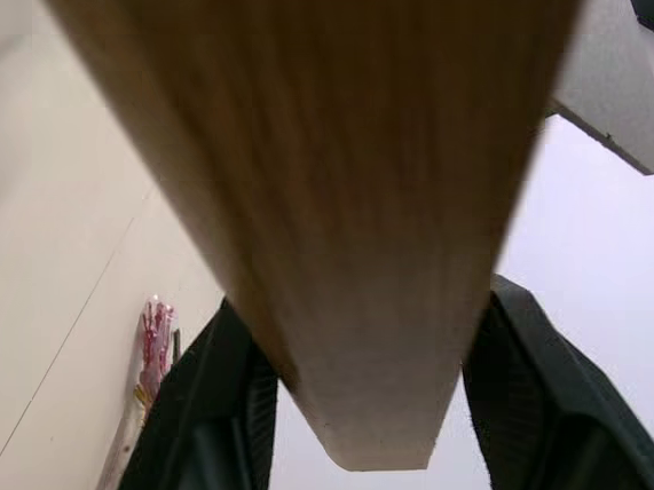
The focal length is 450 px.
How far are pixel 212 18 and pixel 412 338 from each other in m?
0.046

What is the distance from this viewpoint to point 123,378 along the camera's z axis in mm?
394

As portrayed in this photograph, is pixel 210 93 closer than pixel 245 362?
Yes

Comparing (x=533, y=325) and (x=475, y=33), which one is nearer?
(x=475, y=33)

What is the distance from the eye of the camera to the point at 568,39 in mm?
41

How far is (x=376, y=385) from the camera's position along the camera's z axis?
73 millimetres

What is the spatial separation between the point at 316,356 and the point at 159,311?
40.1cm

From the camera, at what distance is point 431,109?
0.143 ft

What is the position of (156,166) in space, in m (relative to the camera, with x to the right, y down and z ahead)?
(-0.020, -0.009, 0.052)

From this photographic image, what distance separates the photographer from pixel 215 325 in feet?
0.235

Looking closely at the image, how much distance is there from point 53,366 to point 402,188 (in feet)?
1.061

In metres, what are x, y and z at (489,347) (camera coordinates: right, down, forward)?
(0.026, 0.016, 0.072)

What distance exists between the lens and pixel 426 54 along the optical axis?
0.134ft

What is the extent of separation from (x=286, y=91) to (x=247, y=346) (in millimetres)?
38

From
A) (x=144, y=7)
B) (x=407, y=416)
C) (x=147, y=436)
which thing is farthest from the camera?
(x=407, y=416)

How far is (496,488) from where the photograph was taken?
0.244 ft

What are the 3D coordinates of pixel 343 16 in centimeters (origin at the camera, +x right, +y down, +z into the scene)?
(0.1, -2.0, 3.9)

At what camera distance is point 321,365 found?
0.067 metres

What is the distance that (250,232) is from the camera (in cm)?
5.5

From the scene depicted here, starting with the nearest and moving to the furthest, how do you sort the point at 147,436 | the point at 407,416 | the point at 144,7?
the point at 144,7
the point at 147,436
the point at 407,416

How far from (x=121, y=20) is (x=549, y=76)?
40 millimetres

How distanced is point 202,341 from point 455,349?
3.8 centimetres
